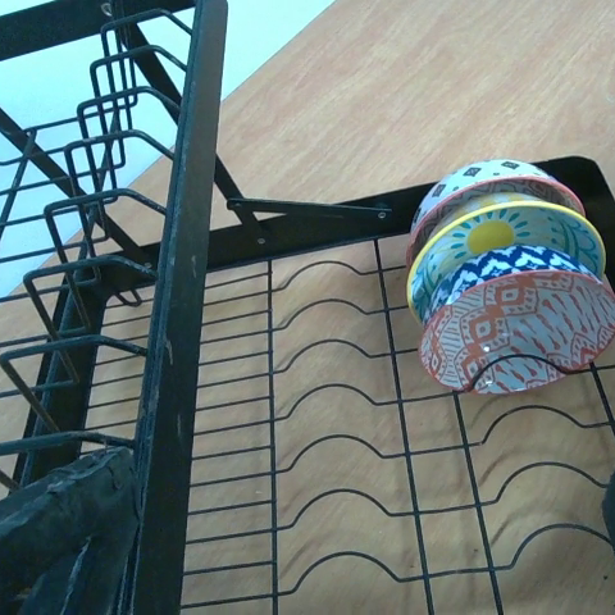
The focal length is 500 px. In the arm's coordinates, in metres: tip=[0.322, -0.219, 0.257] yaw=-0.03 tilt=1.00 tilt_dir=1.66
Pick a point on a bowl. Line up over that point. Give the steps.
Bowl: at (522, 317)
Going straight down, the gripper lands at: (445, 565)
Error right in the picture: about 0.065 m
Error up in the picture: about 0.150 m
Picture right, in the arm's axes = (cos(yaw), sin(yaw)) = (cos(-0.03), sin(-0.03)) = (1.000, -0.030)
Picture up, in the arm's axes = (-sin(yaw), cos(yaw)) = (0.030, 1.000)
Move = error right * picture right + error up * picture up = 0.065 * (1.000, -0.030) + 0.150 * (0.030, 1.000) = (0.070, 0.148) m
Target = tip + move = (0.322, -0.219) + (0.070, 0.148) = (0.392, -0.071) m
Distance to move = sqrt(0.070^2 + 0.148^2) = 0.164 m
Lined up before moving (within 0.02 m)? 0.164 >= 0.02, so no
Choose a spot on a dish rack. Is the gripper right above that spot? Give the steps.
Dish rack: at (167, 359)
Going straight down, the gripper lands at: (445, 565)
Error right in the picture: about -0.051 m
Error up in the picture: about 0.030 m
Picture right, in the arm's axes = (cos(yaw), sin(yaw)) = (cos(-0.03), sin(-0.03)) = (1.000, -0.030)
Picture up, in the arm's axes = (-sin(yaw), cos(yaw)) = (0.030, 1.000)
Move = error right * picture right + error up * picture up = -0.051 * (1.000, -0.030) + 0.030 * (0.030, 1.000) = (-0.050, 0.032) m
Target = tip + move = (0.322, -0.219) + (-0.050, 0.032) = (0.272, -0.187) m
Distance to move = sqrt((-0.050)^2 + 0.032^2) = 0.059 m
Lined up (within 0.02 m)? 0.059 >= 0.02, so no
